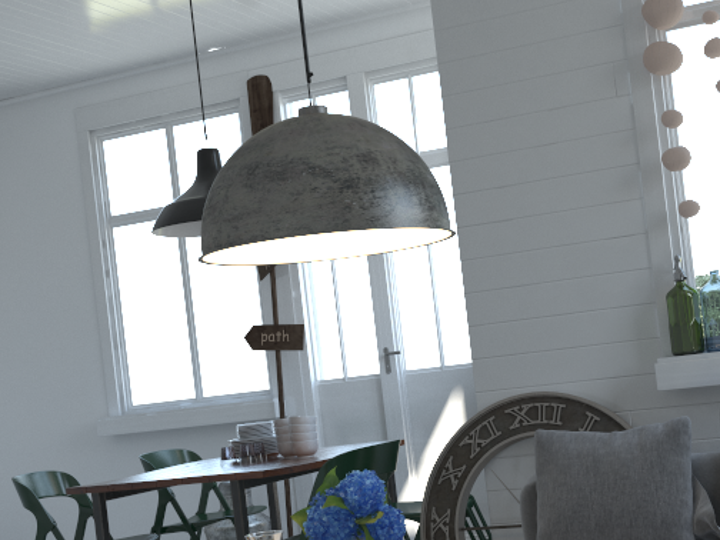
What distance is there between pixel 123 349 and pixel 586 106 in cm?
499

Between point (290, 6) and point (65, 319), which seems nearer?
point (290, 6)

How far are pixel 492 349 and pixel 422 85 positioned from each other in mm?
3245

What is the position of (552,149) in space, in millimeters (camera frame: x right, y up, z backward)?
(834, 523, -5490)

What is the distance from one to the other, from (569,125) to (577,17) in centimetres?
46

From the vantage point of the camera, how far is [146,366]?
9355mm

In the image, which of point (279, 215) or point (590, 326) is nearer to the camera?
point (279, 215)

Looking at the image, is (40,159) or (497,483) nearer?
(497,483)

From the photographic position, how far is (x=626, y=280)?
17.5 feet

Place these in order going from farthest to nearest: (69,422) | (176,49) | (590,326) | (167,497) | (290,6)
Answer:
(69,422), (176,49), (290,6), (167,497), (590,326)

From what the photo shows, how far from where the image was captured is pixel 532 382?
18.0ft

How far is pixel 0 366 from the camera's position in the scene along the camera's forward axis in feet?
32.4

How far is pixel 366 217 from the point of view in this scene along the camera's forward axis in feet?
8.92

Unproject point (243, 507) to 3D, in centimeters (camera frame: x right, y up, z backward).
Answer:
(-52, -107, -569)

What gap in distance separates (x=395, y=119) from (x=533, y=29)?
3.01 metres

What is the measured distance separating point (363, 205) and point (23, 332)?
7.52 meters

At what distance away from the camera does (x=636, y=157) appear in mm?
5318

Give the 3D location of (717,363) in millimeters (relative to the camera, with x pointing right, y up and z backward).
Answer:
(1434, -372, -4972)

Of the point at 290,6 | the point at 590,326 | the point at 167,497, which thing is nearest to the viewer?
the point at 590,326

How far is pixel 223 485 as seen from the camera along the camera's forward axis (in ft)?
27.2

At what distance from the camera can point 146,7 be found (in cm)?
796

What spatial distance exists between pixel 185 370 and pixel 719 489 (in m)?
5.25

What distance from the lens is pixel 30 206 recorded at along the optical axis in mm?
9774
